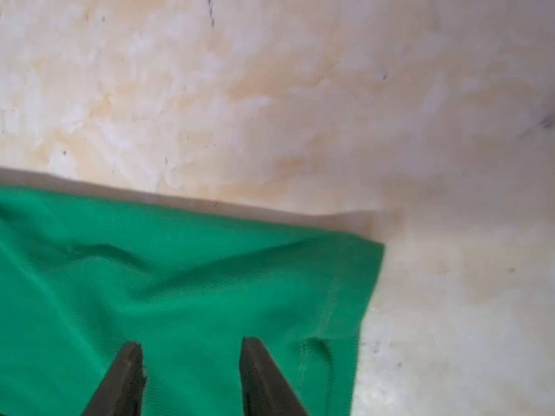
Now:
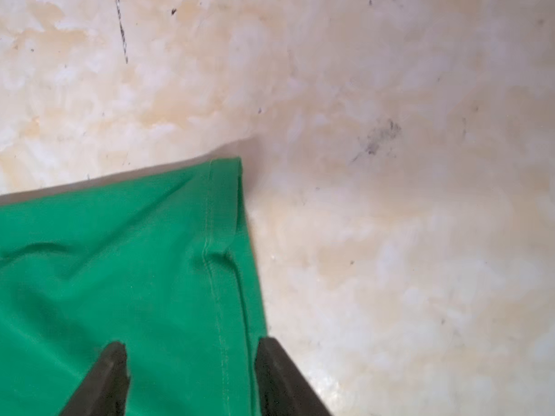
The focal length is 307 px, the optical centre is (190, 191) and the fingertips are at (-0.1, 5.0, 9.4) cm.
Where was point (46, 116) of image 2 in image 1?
[119, 92]
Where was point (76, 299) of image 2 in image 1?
[139, 319]
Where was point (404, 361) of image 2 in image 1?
out of view
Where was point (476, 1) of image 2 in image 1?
out of view
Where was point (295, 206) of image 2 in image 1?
[430, 196]
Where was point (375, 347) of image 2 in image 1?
[542, 381]
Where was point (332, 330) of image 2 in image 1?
[479, 354]
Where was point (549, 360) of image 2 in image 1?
out of view
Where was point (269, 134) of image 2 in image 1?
[397, 105]
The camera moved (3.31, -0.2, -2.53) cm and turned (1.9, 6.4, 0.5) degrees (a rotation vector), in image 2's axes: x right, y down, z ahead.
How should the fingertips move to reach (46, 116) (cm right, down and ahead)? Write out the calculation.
Same point in image 1: (119, 92)
Lens distortion: small
With the camera's turn undone = (119, 92) rotated by (-1.9, -6.4, -0.5) degrees = (82, 101)
Parallax in x = 82 - 46 = 36 px
Pixels from centre = 82 - 190 = -108 px
Depth = (focal length · move right - pixels from centre · move ahead) / parallax = (307 · 3.31 - (-108) · (-2.53)) / 36 = (1016.17 - 273.24) / 36 = 742.93 / 36 = 20.6 cm
Right of the camera ≈ -9.7 cm
Down from the camera ≈ -4.8 cm
From the fingertips = (right, down, depth) - fingertips = (-9.7, -4.8, 20.6) - (-0.1, 5.0, 9.4) = (-9.6, -9.8, 11.2) cm
Between the fingers? no
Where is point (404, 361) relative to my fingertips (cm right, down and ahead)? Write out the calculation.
Same point in image 1: out of view, so can't triangulate
Estimated depth ≈ 16.4 cm
Right of the camera ≈ 11.5 cm
Down from the camera ≈ 8.6 cm
From the fingertips = (right, down, depth) - fingertips = (11.5, 8.6, 16.4) - (-0.1, 5.0, 9.4) = (11.6, 3.6, 7.0) cm
Between the fingers? no
